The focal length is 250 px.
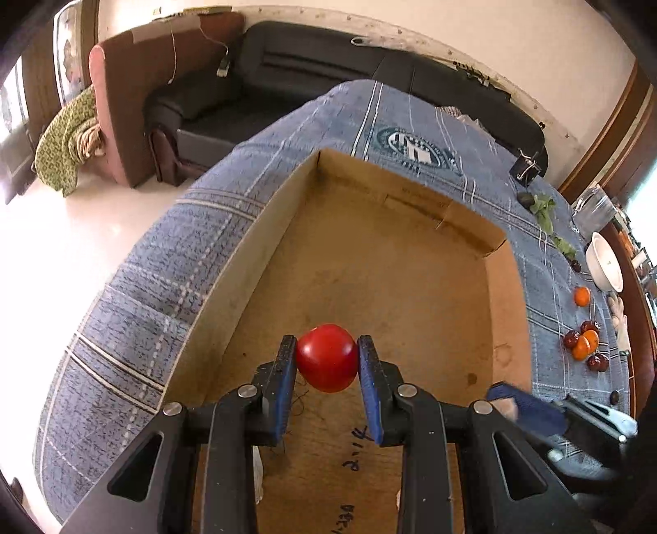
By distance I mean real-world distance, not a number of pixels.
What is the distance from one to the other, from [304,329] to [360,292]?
4.7 cm

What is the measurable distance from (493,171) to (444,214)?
0.296 metres

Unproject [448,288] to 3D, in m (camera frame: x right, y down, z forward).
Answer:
(0.099, 0.010, 0.190)

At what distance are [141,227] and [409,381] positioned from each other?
1.311m

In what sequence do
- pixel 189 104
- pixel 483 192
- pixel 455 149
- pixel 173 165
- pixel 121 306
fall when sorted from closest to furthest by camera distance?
pixel 121 306 < pixel 483 192 < pixel 455 149 < pixel 189 104 < pixel 173 165

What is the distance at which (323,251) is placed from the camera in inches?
7.11

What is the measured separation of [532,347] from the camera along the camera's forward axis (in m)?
0.185

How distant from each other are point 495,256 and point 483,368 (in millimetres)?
114

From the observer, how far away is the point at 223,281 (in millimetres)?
117

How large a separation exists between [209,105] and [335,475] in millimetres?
1338

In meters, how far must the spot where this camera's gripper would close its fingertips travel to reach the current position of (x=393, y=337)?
0.051

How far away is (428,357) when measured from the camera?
0.154 m

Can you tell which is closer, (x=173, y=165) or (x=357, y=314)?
(x=357, y=314)

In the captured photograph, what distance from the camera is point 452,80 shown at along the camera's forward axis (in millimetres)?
829

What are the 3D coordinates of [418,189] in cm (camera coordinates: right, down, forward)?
(8.0, -7.6, 20.1)

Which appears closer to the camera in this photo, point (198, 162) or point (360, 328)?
point (360, 328)

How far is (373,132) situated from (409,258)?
220 millimetres

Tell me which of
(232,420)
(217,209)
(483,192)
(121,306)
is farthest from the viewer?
(483,192)

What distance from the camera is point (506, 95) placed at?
828mm

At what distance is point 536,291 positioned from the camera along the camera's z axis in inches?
8.94

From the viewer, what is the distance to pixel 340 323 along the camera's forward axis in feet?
0.507

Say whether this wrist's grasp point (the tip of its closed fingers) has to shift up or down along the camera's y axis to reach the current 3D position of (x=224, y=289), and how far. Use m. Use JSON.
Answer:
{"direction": "up", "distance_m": 0.028}

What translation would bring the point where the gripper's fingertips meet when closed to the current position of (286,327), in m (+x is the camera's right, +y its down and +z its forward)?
(-0.024, -0.005, 0.015)

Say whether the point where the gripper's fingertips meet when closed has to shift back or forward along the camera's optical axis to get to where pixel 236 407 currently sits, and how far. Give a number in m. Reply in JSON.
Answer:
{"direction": "back", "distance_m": 0.062}

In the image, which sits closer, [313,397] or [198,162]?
[313,397]

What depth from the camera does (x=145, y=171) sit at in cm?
106.7

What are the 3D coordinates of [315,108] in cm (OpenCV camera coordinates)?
(-1.6, -24.2, 30.6)
